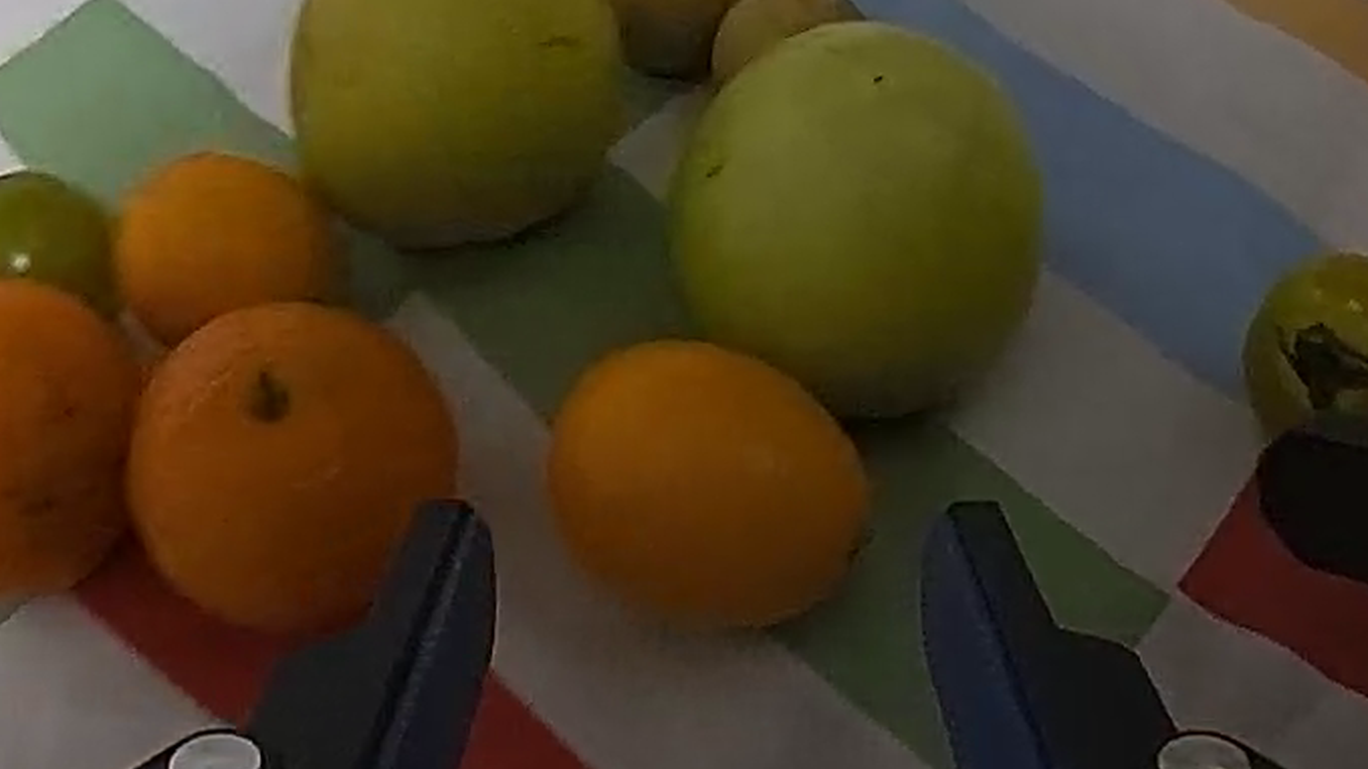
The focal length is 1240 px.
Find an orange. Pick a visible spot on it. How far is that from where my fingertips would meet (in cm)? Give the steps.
Where the fingertips would meet: pixel (703, 541), depth ≈ 13.1 cm
Orange: pixel (707, 483), depth ≈ 13.1 cm
Ahead = object depth - fingertip depth = 13.1 - 13.1 = 0.0 cm
Right of the fingertips ≈ 0.0 cm
Down from the fingertips ≈ -0.6 cm
Total distance = √(ahead² + right² + down²) = √(0.0² + 0.0² + (-0.6)²) = 0.6 cm
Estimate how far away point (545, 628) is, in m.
0.146
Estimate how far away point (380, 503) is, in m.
0.132
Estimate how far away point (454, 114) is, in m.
0.161
